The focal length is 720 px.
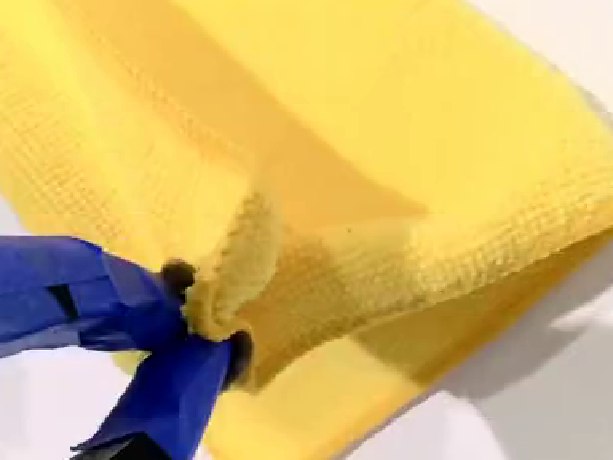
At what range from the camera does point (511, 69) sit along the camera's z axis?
0.575 ft

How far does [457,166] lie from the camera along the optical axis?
0.18 metres

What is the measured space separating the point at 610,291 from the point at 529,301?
1.9 centimetres

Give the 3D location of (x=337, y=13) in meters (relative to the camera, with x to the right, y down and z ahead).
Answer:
(0.008, -0.059, 0.201)

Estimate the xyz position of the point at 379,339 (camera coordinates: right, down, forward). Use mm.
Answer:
(21, 32, 212)

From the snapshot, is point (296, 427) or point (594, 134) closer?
point (594, 134)

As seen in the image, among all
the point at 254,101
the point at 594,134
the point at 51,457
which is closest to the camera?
the point at 594,134

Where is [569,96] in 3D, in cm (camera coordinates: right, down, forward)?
(5.9, -3.0, 16.7)

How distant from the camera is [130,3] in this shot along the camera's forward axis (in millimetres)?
245

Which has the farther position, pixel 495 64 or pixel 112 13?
pixel 112 13

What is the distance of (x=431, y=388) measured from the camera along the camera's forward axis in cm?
20.5

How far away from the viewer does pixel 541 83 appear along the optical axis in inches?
6.73

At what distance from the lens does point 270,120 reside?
215mm

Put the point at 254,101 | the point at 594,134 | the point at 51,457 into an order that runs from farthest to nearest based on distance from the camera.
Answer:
the point at 51,457 → the point at 254,101 → the point at 594,134

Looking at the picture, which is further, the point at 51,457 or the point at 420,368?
the point at 51,457

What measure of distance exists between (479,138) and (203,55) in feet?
0.32

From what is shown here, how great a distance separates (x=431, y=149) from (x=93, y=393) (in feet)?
0.69

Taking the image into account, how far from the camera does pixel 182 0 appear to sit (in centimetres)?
23.5

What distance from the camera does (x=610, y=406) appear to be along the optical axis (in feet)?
0.57

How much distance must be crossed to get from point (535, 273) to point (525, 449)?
0.157 feet

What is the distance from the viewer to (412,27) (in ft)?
0.62

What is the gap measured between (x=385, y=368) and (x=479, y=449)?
34 mm

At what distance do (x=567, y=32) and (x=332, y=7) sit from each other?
0.209 ft
